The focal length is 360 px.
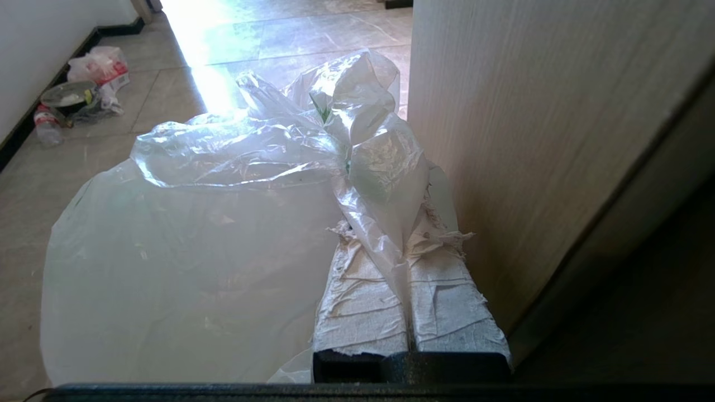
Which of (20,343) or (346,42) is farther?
(346,42)

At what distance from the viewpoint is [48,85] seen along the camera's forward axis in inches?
53.76

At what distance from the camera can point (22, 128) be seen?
1.23 m

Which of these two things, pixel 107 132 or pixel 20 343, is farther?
pixel 107 132

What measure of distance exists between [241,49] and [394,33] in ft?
2.20

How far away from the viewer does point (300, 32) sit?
5.344ft

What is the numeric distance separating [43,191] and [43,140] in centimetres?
24.2

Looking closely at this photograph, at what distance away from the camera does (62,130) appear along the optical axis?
125.0 centimetres

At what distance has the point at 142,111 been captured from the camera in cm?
130.1

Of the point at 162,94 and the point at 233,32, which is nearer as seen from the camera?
the point at 162,94

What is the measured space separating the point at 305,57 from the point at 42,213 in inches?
40.95

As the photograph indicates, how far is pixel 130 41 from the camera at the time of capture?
65.73 inches

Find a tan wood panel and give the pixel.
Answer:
[530,140]

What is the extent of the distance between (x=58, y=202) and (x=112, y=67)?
0.62 m

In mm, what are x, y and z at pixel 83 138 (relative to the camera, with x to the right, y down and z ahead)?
(-932, -219, 1218)

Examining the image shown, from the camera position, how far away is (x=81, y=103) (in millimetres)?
1226

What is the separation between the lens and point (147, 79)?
144.9cm

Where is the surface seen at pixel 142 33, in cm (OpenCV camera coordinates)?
(-102.9, -81.1, 171.5)
